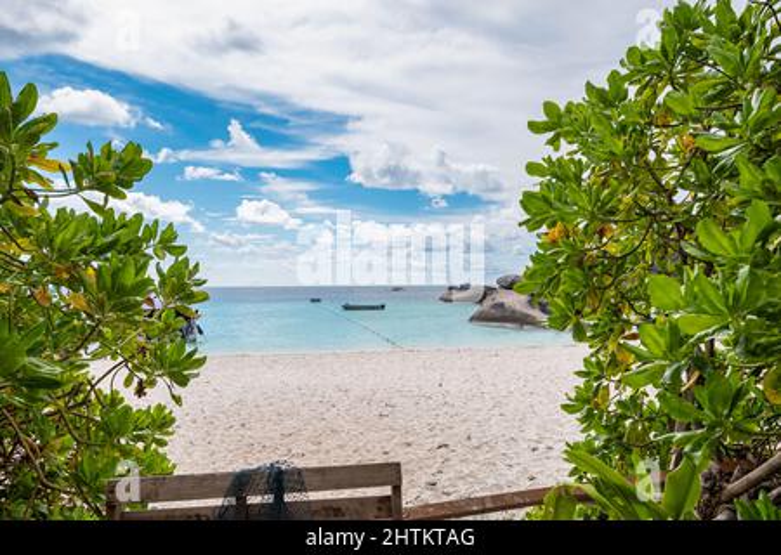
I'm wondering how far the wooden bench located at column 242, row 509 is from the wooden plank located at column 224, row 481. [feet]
0.5 feet
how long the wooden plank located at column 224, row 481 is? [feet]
4.9 feet
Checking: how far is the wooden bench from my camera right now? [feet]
12.4 feet
